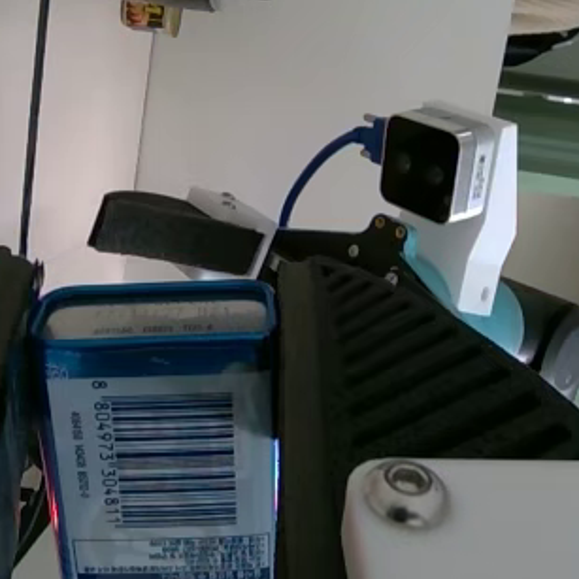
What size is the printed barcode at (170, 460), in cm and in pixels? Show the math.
Actual span ≈ 1.8 cm
Opposite edges: (118, 462), (235, 458)
Span in the image = √((235 - 118)² + (462 - 458)²) = 117 px
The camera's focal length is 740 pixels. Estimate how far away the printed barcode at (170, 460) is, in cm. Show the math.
Depth = focal length · actual span / span in the image = 740 · 1.8 / 117 = 11.4 cm
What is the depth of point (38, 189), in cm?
60.8
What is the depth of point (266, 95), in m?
0.824
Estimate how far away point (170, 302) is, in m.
0.112
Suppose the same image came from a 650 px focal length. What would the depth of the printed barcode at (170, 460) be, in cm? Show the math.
Depth = focal length · actual span / span in the image = 650 · 1.8 / 117 = 10.0 cm
